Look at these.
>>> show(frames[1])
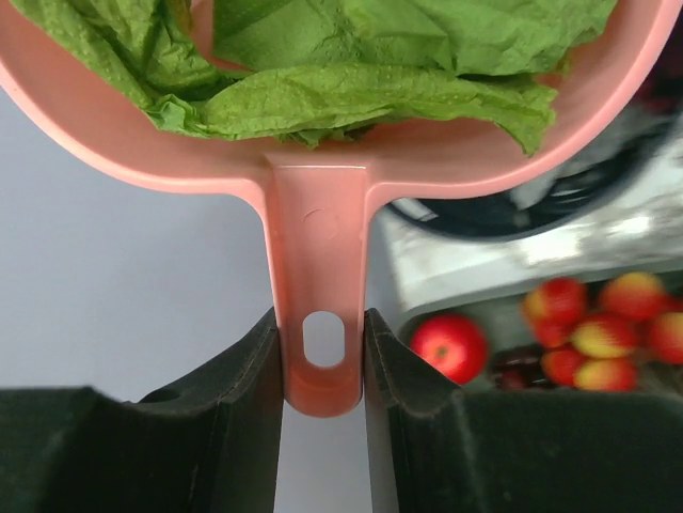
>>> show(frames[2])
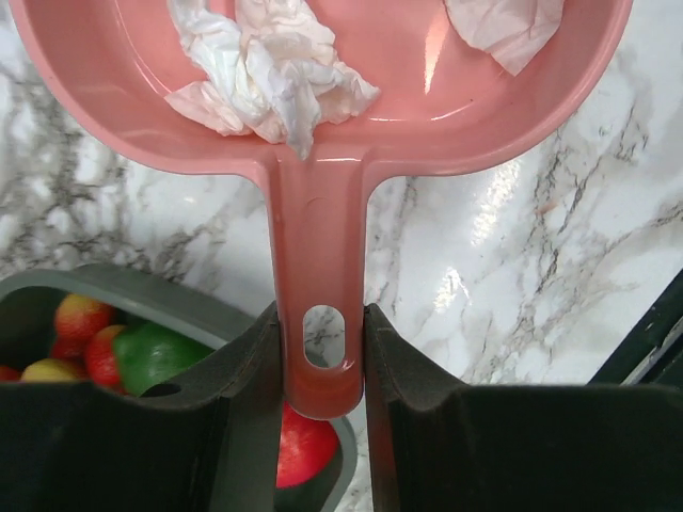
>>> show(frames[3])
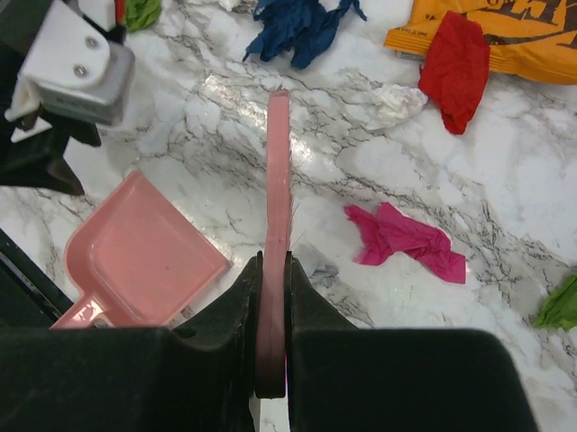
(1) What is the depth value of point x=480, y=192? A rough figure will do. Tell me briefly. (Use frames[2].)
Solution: The estimated depth of point x=480, y=192 from the camera is 25cm.
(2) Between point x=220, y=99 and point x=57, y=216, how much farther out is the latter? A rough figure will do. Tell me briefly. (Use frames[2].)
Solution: The extra depth of point x=57, y=216 over point x=220, y=99 is 17cm.
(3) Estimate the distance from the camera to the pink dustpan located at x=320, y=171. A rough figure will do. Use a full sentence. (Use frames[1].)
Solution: The z-distance from the camera to the pink dustpan located at x=320, y=171 is 10cm.
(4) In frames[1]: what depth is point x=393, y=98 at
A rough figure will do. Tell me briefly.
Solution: The range from the camera to point x=393, y=98 is 9cm.
